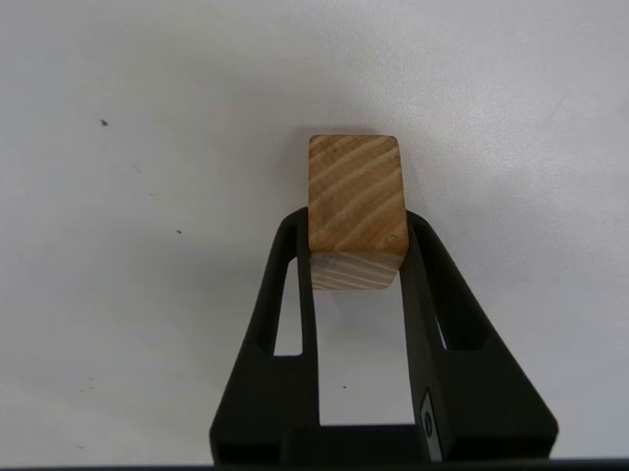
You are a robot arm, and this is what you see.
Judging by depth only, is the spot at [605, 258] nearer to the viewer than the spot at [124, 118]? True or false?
False
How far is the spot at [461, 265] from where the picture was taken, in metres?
0.143 meters
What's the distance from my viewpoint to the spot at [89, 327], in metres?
0.147 meters
